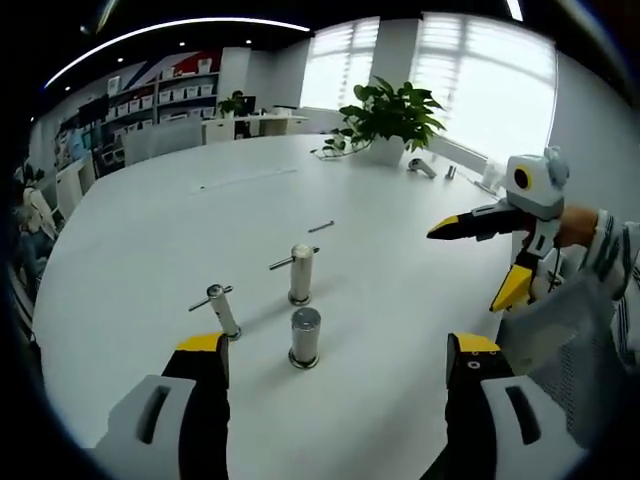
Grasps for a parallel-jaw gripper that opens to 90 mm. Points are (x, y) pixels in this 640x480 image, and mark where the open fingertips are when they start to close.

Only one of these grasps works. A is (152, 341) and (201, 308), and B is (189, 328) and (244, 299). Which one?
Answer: B

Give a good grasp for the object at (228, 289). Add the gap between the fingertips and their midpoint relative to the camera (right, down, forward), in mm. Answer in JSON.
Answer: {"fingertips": [[200, 299], [243, 336]], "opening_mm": 56, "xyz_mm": [-93, 60, 150]}

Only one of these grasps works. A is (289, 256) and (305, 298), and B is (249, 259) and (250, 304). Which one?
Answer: A

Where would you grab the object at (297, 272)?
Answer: [[277, 258], [319, 298]]

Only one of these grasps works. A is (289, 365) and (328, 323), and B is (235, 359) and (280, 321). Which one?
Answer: A

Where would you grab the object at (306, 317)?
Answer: [[276, 337], [331, 343]]

